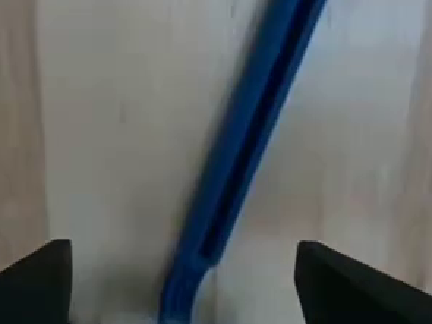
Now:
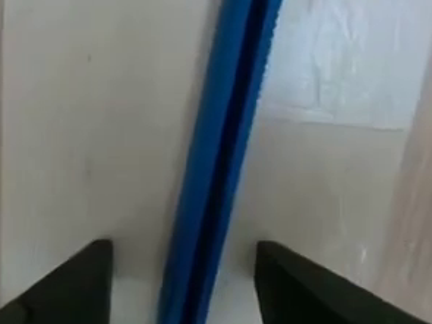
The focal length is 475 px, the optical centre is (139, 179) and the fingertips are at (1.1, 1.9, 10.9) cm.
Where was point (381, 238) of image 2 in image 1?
[395, 155]
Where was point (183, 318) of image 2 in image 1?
[207, 236]
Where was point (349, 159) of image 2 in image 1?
[367, 79]
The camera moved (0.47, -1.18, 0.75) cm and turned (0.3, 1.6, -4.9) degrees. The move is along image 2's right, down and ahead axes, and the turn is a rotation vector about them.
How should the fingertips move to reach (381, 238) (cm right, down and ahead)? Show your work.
Same point in image 1: (395, 155)
Lens distortion: small
Without the rotation = (395, 155) rotated by (-0.3, -1.6, 4.9) degrees = (379, 179)
Shift in y = 179 - 238 = -59 px
Pixels from centre = 179 - 179 = 0 px
Depth = (focal length · move down - pixels from centre · move ahead) / shift = (475 · (-1.18) - 0 · 0.75) / (-59) = (-560.5 - 0) / (-59) = -560.5 / (-59) = 9.5 cm
Right of the camera = (x - centre x) · depth / focal length = (381 - 139) · 9.5 / 475 = 4.8 cm
Down from the camera = (y - centre y) · depth / focal length = (238 - 179) · 9.5 / 475 = 1.2 cm
Offset = (right, down, depth) - fingertips = (4.8, 1.2, 9.5) - (1.1, 1.9, 10.9) = (3.7, -0.7, -1.4) cm
If I closed now, would that point be between the fingertips? maybe
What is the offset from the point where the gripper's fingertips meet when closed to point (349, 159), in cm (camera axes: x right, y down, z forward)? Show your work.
Same point in image 1: (367, 79)
Lens distortion: small
Without the rotation = (367, 79) rotated by (-0.3, -1.6, 4.9) degrees = (358, 102)
Shift in y = 102 - 159 = -57 px
Pixels from centre = 102 - 179 = -77 px
Depth = (focal length · move down - pixels from centre · move ahead) / shift = (475 · (-1.18) - (-77) · 0.75) / (-57) = (-560.5 - (-57.75)) / (-57) = -502.75 / (-57) = 8.8 cm
Right of the camera = (x - centre x) · depth / focal length = (349 - 139) · 8.8 / 475 = 3.9 cm
Down from the camera = (y - centre y) · depth / focal length = (159 - 179) · 8.8 / 475 = -0.4 cm
Offset = (right, down, depth) - fingertips = (3.9, -0.4, 8.8) - (1.1, 1.9, 10.9) = (2.8, -2.3, -2.1) cm
If I closed now, would that point be between the fingertips? no
